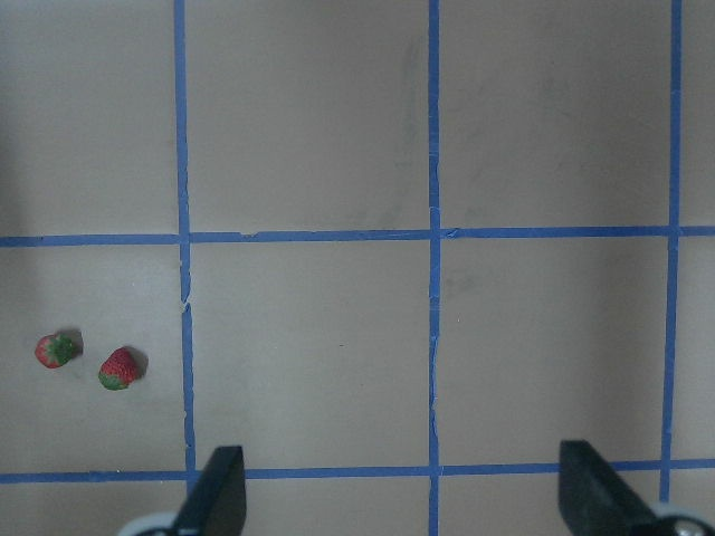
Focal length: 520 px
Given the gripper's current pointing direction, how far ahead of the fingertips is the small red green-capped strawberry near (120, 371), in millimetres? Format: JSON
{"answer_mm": 316}
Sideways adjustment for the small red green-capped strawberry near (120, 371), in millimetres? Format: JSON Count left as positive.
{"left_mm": 239}
